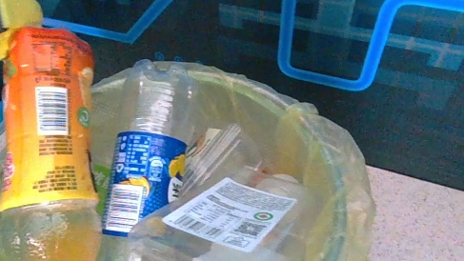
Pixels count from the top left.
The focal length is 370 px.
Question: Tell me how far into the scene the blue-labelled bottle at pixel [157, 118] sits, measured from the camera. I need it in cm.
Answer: It's about 28.2 centimeters away.

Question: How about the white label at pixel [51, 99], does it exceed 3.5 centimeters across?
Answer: no

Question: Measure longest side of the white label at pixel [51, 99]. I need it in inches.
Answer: Roughly 1.3 inches.

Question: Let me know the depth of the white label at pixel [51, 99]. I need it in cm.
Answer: Roughly 24.7 centimeters.

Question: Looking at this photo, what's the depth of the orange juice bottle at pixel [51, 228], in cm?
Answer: Its depth is about 22.6 centimeters.

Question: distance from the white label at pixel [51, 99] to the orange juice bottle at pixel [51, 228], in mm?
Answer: Around 84 millimeters.

